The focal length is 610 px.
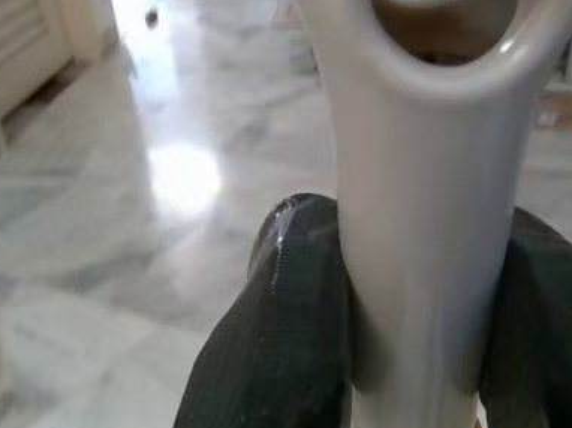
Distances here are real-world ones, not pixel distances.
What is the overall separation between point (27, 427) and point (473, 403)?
3.338 feet

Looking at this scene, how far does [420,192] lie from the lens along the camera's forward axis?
0.205 ft

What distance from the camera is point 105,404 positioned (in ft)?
3.273

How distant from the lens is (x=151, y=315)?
1151mm

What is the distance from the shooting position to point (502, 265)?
2.99 inches

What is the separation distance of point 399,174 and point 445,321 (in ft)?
0.071

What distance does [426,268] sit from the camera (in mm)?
68

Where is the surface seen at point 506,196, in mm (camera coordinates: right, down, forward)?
(25, -2, 68)

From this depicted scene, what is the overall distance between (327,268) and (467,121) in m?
0.025

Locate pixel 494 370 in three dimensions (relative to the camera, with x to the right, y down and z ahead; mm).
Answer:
(28, 21, 81)

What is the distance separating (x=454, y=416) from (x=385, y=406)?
0.013 meters

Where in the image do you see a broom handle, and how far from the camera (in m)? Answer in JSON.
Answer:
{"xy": [429, 204], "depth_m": 0.063}

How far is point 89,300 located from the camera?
1.200 metres

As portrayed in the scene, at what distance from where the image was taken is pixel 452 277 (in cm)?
6.9

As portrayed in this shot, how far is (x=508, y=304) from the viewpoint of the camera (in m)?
0.077
